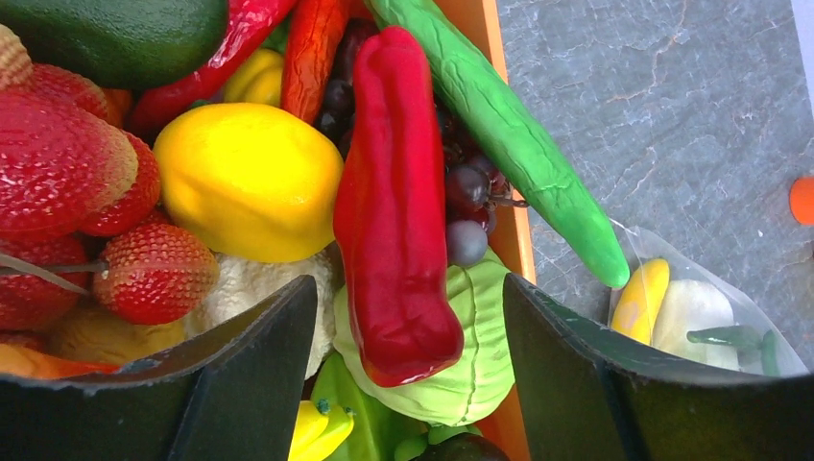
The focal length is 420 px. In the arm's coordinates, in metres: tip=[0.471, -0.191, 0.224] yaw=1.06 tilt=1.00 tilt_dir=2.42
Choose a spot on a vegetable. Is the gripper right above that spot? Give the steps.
Vegetable: pixel (388, 210)
Going straight down, the gripper lands at: (408, 283)
Offset right in the image ~ -0.007 m
Offset up in the image ~ 0.026 m
Image right, in the arm's axes = (cos(yaw), sin(yaw)) = (cos(1.06), sin(1.06)) = (0.489, 0.872)
Image up, in the arm's axes = (-sin(yaw), cos(yaw)) = (-0.872, 0.489)
Move = offset right * image right + offset up * image up = -0.007 * (0.489, 0.872) + 0.026 * (-0.872, 0.489) = (-0.026, 0.007) m
New position = tip + move = (0.471, -0.191) + (-0.026, 0.007) = (0.445, -0.184) m
Length of the move = sqrt((-0.026)**2 + 0.007**2) = 0.027 m
Lined up (within 0.02 m)? 0.027 >= 0.02, so no
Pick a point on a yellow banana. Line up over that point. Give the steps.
Yellow banana: pixel (636, 307)
Going straight down, the gripper lands at: (408, 283)
Offset right in the image ~ 0.279 m
Offset up in the image ~ -0.034 m
Image right, in the arm's axes = (cos(yaw), sin(yaw)) = (cos(1.06), sin(1.06)) = (0.489, 0.872)
Image up, in the arm's axes = (-sin(yaw), cos(yaw)) = (-0.872, 0.489)
Move = offset right * image right + offset up * image up = 0.279 * (0.489, 0.872) + (-0.034) * (-0.872, 0.489) = (0.166, 0.227) m
New position = tip + move = (0.471, -0.191) + (0.166, 0.227) = (0.637, 0.036) m
Length of the move = sqrt(0.166**2 + 0.227**2) = 0.281 m
Already lined up (within 0.02 m)? 0.281 >= 0.02, so no
